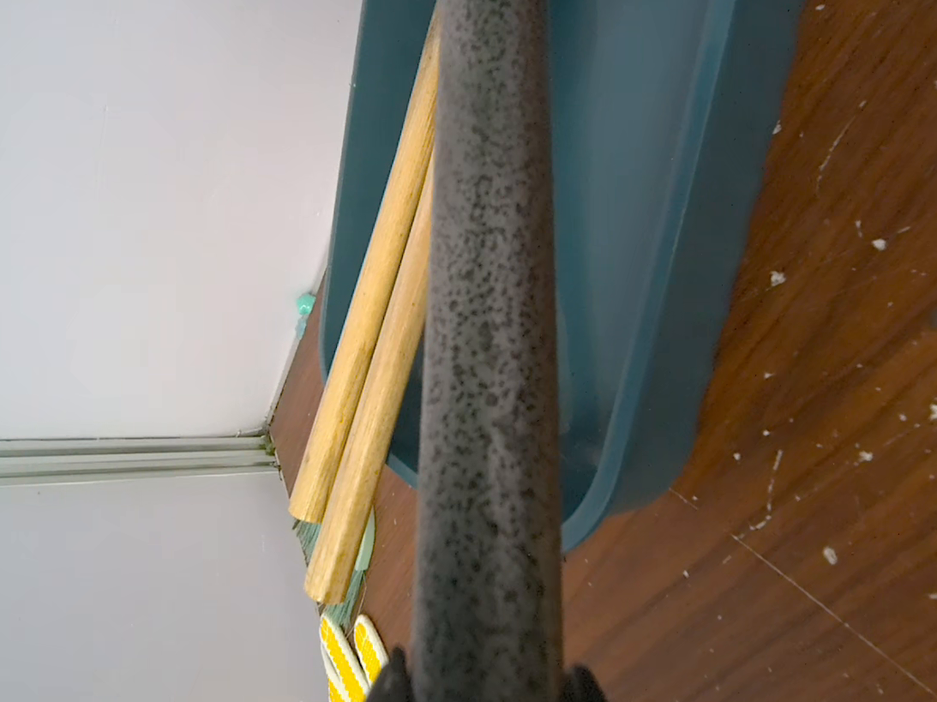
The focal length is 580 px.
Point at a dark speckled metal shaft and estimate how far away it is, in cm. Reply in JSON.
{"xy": [486, 653], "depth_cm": 6.7}
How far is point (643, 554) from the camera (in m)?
0.246
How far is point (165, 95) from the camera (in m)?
0.435
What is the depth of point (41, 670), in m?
0.459
